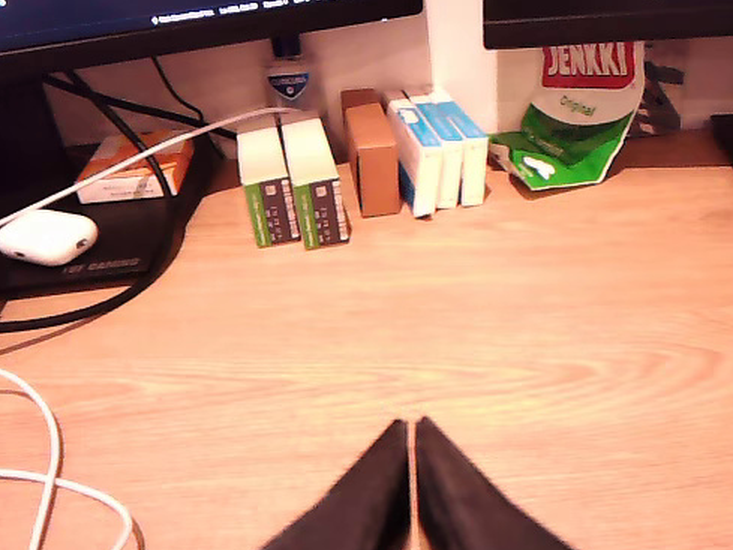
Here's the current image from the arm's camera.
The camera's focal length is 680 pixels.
width (the box located at (263, 170)) (inches) = 1
